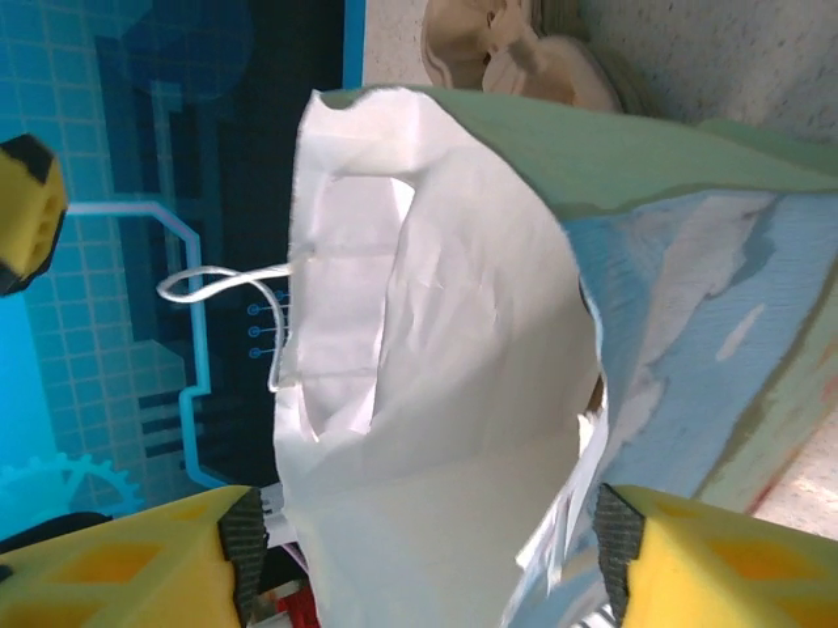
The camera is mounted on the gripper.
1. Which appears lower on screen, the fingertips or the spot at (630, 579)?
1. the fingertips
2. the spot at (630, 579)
2. the spot at (630, 579)
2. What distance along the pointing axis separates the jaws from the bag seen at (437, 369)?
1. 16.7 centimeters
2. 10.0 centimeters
1. 16.7 centimeters
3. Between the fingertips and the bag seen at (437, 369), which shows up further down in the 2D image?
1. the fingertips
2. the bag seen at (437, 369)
1. the fingertips
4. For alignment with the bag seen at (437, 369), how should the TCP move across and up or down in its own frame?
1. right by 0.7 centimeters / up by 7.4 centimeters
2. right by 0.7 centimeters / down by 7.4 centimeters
2. right by 0.7 centimeters / down by 7.4 centimeters
